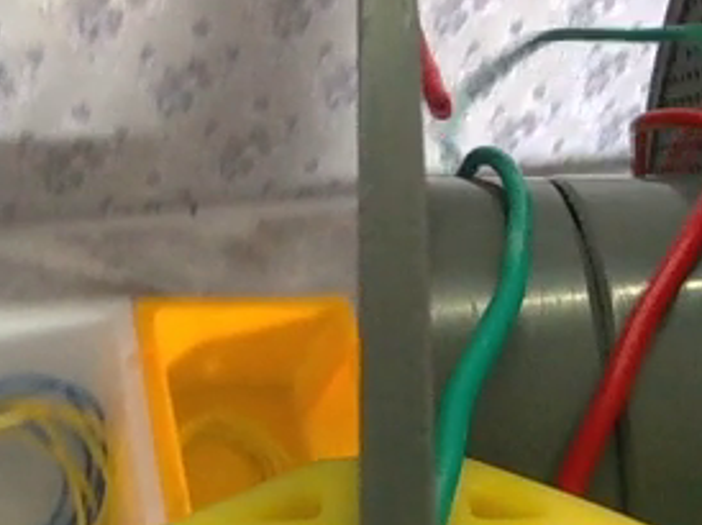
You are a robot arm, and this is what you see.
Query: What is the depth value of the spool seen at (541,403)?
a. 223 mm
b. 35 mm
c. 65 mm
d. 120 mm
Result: d
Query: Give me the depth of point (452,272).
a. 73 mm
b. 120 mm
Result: b
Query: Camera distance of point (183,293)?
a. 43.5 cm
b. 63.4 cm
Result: b
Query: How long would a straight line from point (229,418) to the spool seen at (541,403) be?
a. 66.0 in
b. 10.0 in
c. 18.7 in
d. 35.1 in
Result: c
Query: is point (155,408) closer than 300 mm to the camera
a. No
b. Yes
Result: a
